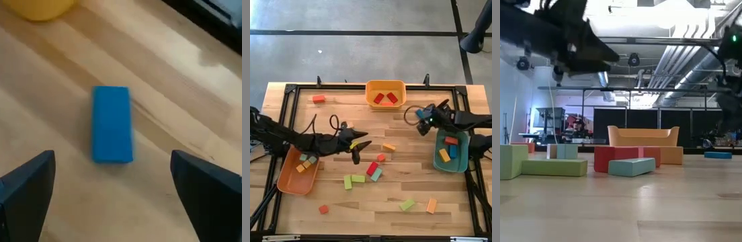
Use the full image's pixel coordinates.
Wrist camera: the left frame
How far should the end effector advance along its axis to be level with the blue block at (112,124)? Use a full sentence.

Along where the gripper points, the separation between its tips and the blue block at (112,124) is 0.060 m.

